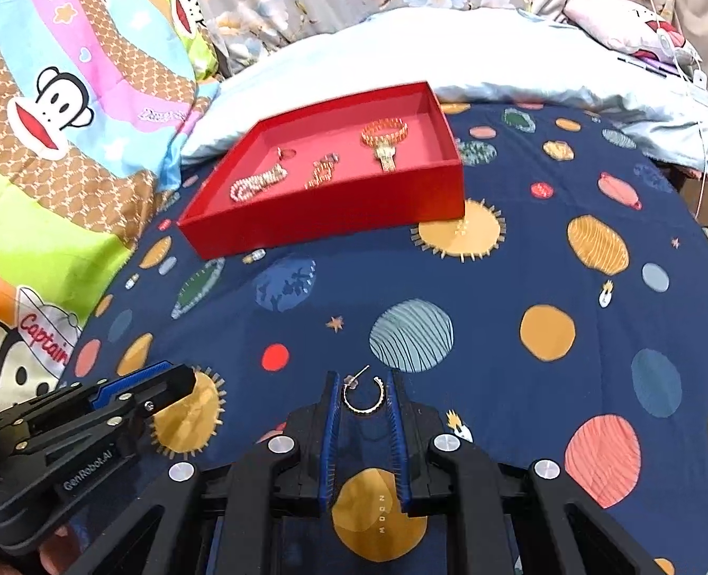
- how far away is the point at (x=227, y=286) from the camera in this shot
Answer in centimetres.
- 26.4 centimetres
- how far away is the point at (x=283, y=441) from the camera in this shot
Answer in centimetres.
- 7.8 centimetres
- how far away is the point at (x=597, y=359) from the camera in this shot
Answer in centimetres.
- 14.3 centimetres
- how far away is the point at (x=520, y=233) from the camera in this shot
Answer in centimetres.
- 21.5 centimetres
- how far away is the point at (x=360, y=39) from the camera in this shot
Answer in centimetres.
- 80.6 centimetres
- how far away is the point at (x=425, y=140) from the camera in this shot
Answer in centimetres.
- 33.5 centimetres
